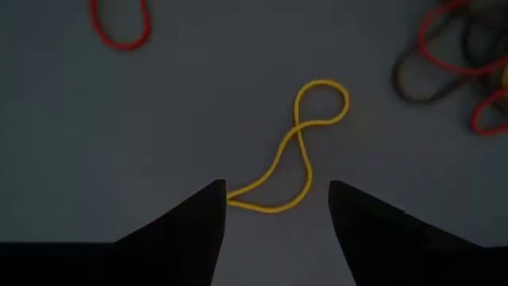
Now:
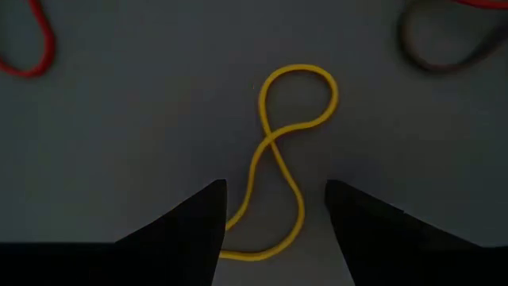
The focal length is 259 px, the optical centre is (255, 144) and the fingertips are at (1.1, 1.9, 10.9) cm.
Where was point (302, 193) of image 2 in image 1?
[312, 168]
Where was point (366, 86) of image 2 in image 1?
[367, 103]
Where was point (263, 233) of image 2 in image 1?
[279, 193]
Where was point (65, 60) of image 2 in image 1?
[154, 42]
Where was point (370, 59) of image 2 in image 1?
[373, 86]
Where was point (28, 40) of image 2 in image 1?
[129, 22]
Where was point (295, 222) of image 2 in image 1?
[303, 188]
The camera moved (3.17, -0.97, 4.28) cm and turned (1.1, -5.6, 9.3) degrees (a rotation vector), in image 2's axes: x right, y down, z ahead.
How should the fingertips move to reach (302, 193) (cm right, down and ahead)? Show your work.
Same point in image 1: (312, 168)
Lens distortion: small
Corrected for the turn = (312, 168) rotated by (-1.1, 5.6, -9.3) degrees = (343, 162)
Shift in x = 343 - 302 = 41 px
Pixels from centre = 343 - 255 = 88 px
Depth = (focal length × move right - pixels from centre × move ahead) / shift = (259 × 3.17 - 88 × 4.28) / 41 = (821.03 - 376.64) / 41 = 444.39 / 41 = 10.8 cm
Right of the camera = (x - centre x) × depth / focal length = (302 - 255) × 10.8 / 259 = 2.0 cm
Down from the camera = (y - centre y) × depth / focal length = (193 - 144) × 10.8 / 259 = 2.0 cm
From the fingertips = (right, down, depth) - fingertips = (2.0, 2.0, 10.8) - (1.1, 1.9, 10.9) = (0.9, 0.1, -0.1) cm
Between the fingers? yes
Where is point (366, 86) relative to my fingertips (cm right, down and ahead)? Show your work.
Same point in image 1: (367, 103)
Lens distortion: small
Corrected for the turn = (367, 103) rotated by (-1.1, 5.6, -9.3) degrees = (390, 86)
Shift in x = 390 - 366 = 24 px
Pixels from centre = 390 - 255 = 135 px
Depth = (focal length × move right - pixels from centre × move ahead) / shift = (259 × 3.17 - 135 × 4.28) / 24 = (821.03 - 577.8) / 24 = 243.23 / 24 = 10.1 cm
Right of the camera = (x - centre x) × depth / focal length = (366 - 255) × 10.1 / 259 = 4.3 cm
Down from the camera = (y - centre y) × depth / focal length = (86 - 144) × 10.1 / 259 = -2.3 cm
From the fingertips = (right, down, depth) - fingertips = (4.3, -2.3, 10.1) - (1.1, 1.9, 10.9) = (3.2, -4.2, -0.8) cm
Between the fingers? no
